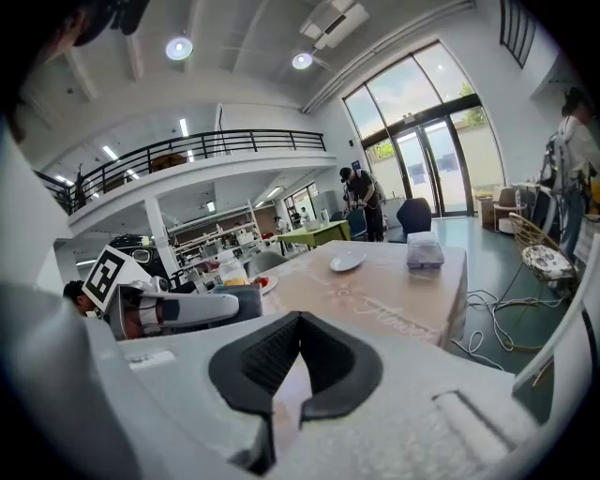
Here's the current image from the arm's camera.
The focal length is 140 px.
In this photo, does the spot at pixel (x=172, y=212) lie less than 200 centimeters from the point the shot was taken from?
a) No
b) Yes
a
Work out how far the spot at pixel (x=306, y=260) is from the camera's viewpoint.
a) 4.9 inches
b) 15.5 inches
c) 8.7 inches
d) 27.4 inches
d
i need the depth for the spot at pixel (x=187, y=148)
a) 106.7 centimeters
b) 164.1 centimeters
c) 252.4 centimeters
c
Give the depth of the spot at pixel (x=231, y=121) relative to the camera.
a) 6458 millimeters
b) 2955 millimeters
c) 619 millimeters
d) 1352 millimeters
b
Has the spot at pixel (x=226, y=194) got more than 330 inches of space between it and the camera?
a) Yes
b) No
b
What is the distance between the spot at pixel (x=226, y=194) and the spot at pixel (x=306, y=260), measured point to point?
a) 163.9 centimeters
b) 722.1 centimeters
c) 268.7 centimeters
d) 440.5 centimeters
d
